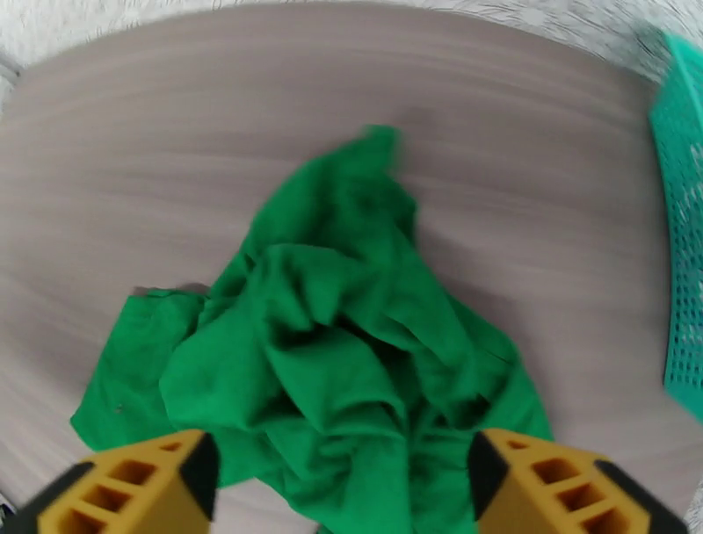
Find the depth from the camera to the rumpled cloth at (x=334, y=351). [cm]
It's about 20.8 cm away.

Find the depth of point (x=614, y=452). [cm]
It's about 21.8 cm away.

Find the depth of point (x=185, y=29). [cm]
It's about 30.8 cm away.

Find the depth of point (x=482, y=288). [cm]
It's about 24.8 cm away.

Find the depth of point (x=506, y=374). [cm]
It's about 22.3 cm away.

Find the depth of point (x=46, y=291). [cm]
It's about 28.2 cm away.

